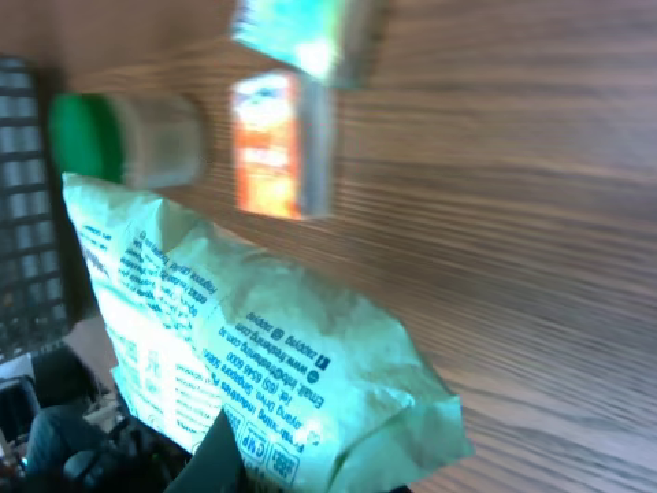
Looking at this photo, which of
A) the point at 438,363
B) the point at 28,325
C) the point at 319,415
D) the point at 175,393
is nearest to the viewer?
the point at 319,415

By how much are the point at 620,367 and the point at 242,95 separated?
20.9cm

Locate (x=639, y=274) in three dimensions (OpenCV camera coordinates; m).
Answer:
(0.104, 0.009, 0.156)

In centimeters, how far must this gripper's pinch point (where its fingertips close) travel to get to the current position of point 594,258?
12.7

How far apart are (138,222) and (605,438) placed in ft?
0.60

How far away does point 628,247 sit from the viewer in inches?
6.17

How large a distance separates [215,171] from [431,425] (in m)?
0.28

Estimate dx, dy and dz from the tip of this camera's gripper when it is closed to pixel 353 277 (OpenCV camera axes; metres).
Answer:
(0.020, -0.018, 0.151)

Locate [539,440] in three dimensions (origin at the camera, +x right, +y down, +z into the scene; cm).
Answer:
(8.8, 8.1, 19.1)

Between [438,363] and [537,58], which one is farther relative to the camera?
[438,363]

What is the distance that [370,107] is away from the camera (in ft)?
0.71

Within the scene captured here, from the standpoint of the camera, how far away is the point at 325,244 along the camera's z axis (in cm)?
25.6

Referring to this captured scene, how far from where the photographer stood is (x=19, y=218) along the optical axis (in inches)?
18.80

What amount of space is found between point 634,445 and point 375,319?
14.9cm

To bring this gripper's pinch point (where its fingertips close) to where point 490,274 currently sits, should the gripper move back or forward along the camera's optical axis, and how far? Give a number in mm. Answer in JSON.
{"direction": "forward", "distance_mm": 97}

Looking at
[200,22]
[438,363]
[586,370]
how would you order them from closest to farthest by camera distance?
[586,370], [438,363], [200,22]

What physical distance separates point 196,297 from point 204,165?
0.26 m

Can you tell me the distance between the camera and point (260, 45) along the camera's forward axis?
0.22m

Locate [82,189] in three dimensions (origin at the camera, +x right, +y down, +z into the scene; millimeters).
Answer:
(-63, -15, 110)

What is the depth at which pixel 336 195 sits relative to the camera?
24.2 cm

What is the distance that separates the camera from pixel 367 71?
213 millimetres

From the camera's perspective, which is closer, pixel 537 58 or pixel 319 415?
pixel 319 415

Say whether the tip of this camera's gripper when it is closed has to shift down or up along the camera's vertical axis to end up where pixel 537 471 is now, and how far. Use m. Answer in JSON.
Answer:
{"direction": "down", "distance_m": 0.061}

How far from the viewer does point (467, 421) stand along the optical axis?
214 mm

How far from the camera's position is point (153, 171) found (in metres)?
0.29
